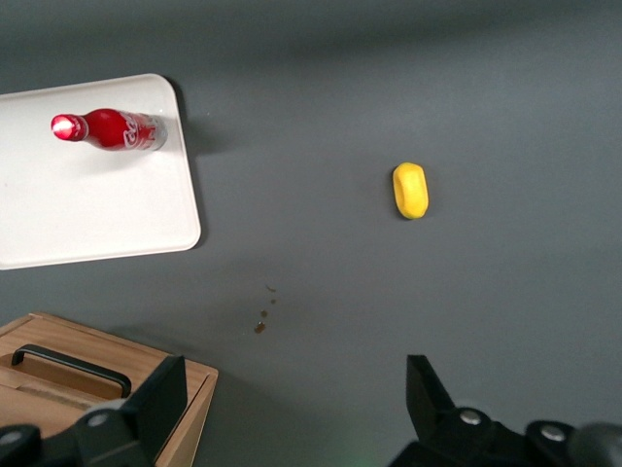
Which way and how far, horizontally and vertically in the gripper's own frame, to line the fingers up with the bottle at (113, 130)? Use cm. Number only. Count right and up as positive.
-23.0, 13.7
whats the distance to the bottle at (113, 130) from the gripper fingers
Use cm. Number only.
40.3
